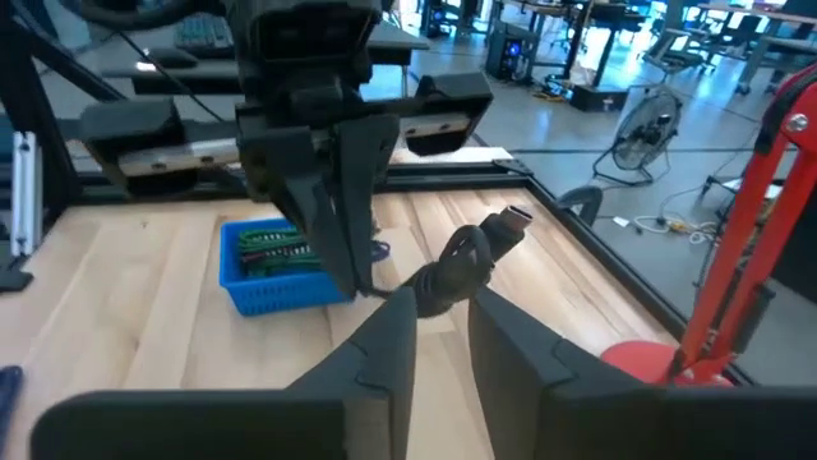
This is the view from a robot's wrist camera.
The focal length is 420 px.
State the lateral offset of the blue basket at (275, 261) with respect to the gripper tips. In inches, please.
Left by 6.2 in
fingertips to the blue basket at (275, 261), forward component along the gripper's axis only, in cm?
32.5 cm
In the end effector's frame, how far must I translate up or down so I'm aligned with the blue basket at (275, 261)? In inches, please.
Down by 5.4 in
